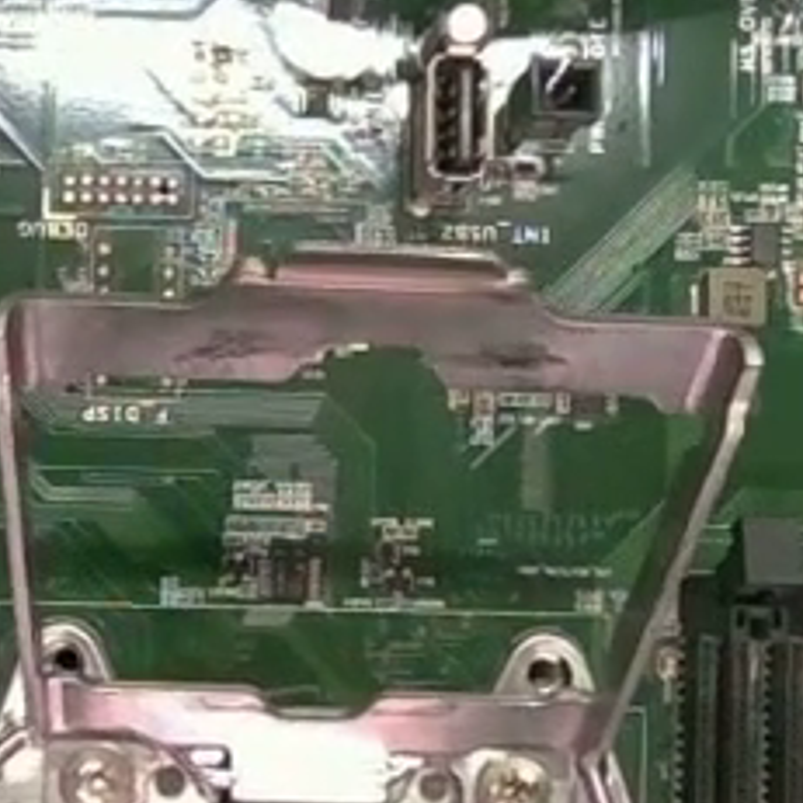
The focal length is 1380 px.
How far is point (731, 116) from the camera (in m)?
0.164
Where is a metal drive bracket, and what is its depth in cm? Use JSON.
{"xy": [467, 311], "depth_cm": 16.0}
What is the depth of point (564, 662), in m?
0.163
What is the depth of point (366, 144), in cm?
16.4
